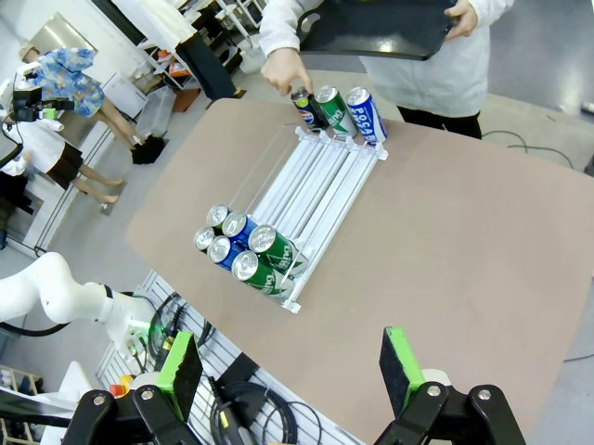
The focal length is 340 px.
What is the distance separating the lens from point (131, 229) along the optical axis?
103.7 cm

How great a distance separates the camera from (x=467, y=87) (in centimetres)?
73.3

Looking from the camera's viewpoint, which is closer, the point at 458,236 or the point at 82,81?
the point at 458,236

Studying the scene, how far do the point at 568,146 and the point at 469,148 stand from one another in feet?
4.184

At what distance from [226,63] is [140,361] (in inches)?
108.42

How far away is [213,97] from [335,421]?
268.5 centimetres

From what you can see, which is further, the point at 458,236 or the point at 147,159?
the point at 147,159

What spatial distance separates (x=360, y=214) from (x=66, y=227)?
4158 mm

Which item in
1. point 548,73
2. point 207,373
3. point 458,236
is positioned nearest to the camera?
point 458,236

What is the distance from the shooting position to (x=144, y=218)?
1024mm

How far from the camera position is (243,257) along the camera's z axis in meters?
0.554

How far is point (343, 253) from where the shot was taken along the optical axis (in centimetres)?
63.6

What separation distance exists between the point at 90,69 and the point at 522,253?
14.671 feet

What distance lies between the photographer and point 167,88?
3.048 metres

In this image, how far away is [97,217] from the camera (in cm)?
313.9

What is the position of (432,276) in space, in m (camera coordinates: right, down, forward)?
(0.229, 0.077, 0.538)

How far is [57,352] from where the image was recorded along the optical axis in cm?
258.6

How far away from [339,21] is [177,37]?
1909 millimetres

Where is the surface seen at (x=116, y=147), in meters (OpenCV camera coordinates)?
(-2.229, -1.027, 3.680)

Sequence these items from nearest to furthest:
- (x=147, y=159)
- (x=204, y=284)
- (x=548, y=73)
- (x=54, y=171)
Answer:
(x=204, y=284)
(x=548, y=73)
(x=54, y=171)
(x=147, y=159)

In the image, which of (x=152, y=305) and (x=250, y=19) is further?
(x=250, y=19)

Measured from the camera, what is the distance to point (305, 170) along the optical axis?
767 mm

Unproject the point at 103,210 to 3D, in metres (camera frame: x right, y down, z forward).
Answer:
(-2.004, -0.209, 3.105)
